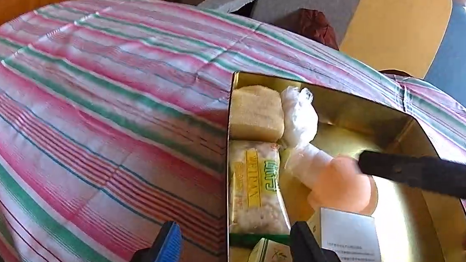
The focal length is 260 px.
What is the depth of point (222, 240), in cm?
20.2
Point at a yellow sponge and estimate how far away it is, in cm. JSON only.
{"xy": [255, 117], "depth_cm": 24.7}
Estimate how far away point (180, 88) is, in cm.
32.1
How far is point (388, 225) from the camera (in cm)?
24.5
